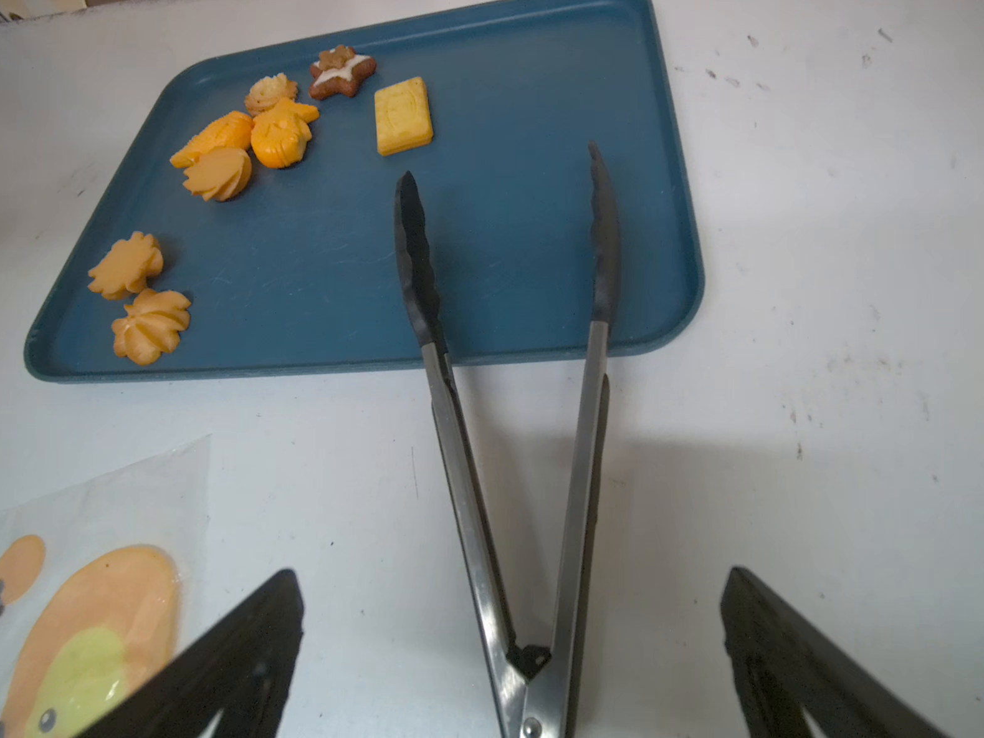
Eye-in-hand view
lateral gap from the fingertips to the blue tray near (543, 71)	0.024m right
depth of the blue tray near (543, 71)	0.291m
Image-frame vertical shift to point the fingers at the blue tray near (543, 71)	up
